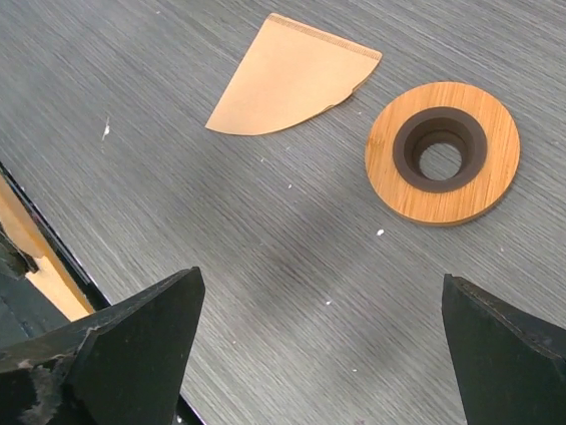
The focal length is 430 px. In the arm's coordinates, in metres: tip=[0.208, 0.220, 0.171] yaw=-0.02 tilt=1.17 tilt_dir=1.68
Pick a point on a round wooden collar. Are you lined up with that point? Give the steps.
Round wooden collar: pixel (448, 112)
Going straight down, the gripper lands at: (389, 319)
Error right in the picture ≈ 0.048 m
Error up in the picture ≈ 0.133 m
Picture right, in the arm's axes = (cos(yaw), sin(yaw)) = (cos(-0.02), sin(-0.02)) = (1.000, -0.020)
Picture up, in the arm's axes = (-sin(yaw), cos(yaw)) = (0.020, 1.000)
Move = error right * picture right + error up * picture up = 0.048 * (1.000, -0.020) + 0.133 * (0.020, 1.000) = (0.051, 0.132) m
Target = tip + move = (0.208, 0.220) + (0.051, 0.132) = (0.259, 0.352) m
Distance to move = sqrt(0.051^2 + 0.132^2) = 0.142 m
Lined up (within 0.02 m)? 0.142 >= 0.02, so no
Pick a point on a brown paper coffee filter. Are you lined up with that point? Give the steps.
Brown paper coffee filter: pixel (303, 69)
Going straight down, the gripper lands at: (389, 319)
Error right in the picture ≈ -0.063 m
Error up in the picture ≈ 0.202 m
Picture right, in the arm's axes = (cos(yaw), sin(yaw)) = (cos(-0.02), sin(-0.02)) = (1.000, -0.020)
Picture up, in the arm's axes = (-sin(yaw), cos(yaw)) = (0.020, 1.000)
Move = error right * picture right + error up * picture up = -0.063 * (1.000, -0.020) + 0.202 * (0.020, 1.000) = (-0.059, 0.203) m
Target = tip + move = (0.208, 0.220) + (-0.059, 0.203) = (0.149, 0.423) m
Distance to move = sqrt((-0.059)^2 + 0.203^2) = 0.211 m
Lined up (within 0.02 m)? 0.211 >= 0.02, so no
